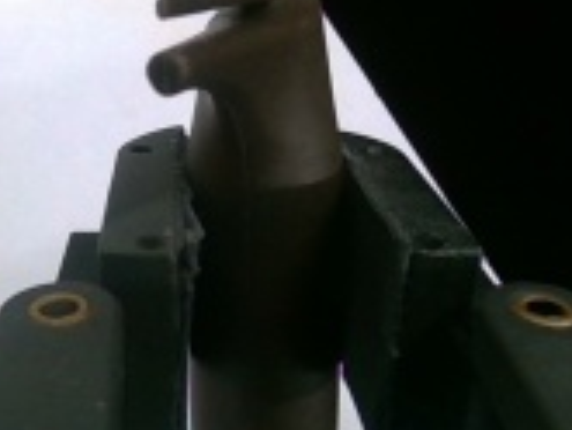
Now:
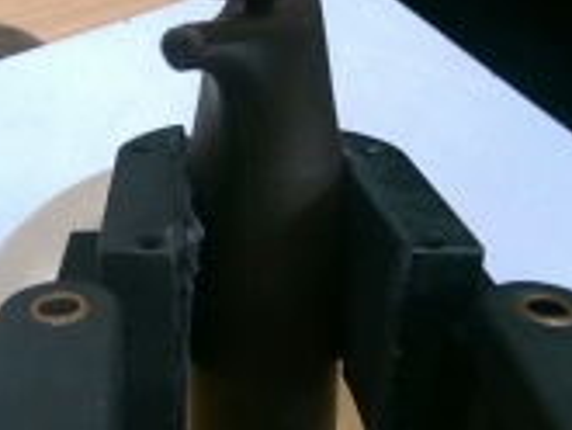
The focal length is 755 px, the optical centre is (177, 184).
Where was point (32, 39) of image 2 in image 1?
out of view
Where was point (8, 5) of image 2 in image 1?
out of view
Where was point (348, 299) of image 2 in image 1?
on the gripper
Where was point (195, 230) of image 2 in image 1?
on the gripper
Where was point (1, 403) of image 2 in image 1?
on the gripper
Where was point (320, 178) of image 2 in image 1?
on the gripper
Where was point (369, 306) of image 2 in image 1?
on the gripper
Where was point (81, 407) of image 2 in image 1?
on the gripper
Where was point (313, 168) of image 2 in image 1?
on the gripper
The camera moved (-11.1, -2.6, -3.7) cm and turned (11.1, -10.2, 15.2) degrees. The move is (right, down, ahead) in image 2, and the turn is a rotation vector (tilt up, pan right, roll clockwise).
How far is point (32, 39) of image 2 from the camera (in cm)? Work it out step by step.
Match in image 1: out of view, so can't triangulate
Estimated depth ~ 33.3 cm
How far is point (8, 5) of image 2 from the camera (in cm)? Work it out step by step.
Match in image 1: out of view, so can't triangulate
Estimated depth ~ 34.4 cm
